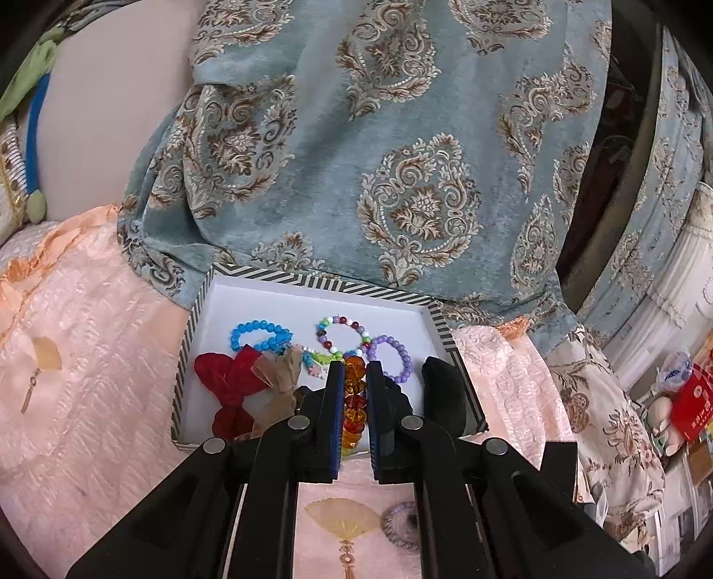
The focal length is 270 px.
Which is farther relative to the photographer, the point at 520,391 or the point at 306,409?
the point at 520,391

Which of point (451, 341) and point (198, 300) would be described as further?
point (451, 341)

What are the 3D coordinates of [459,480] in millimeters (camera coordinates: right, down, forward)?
(25, 44, 52)

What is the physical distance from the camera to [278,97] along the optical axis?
1.056 feet

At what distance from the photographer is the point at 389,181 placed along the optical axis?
385 mm

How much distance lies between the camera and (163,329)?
256 mm

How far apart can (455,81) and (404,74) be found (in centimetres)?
9.3

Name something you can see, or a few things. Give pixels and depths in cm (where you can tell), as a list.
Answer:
- red bow (227, 379): 22.7 cm
- striped tray (311, 281): 36.4 cm
- blue bead bracelet (258, 334)
- blue patterned cloth (401, 156): 37.6 cm
- amber bead bracelet (354, 401)

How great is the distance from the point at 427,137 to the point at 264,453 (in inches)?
17.93

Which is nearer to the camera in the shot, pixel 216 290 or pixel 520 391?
pixel 216 290

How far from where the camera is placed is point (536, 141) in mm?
328

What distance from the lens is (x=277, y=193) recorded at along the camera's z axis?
0.355 metres

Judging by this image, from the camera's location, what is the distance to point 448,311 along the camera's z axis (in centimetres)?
45.8

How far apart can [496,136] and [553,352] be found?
48.2cm

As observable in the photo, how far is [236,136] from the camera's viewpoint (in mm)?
325

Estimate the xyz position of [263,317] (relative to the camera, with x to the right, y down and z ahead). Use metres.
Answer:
(-0.116, 0.023, 0.325)

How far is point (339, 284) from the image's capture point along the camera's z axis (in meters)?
0.376

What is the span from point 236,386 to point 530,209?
58.6 cm
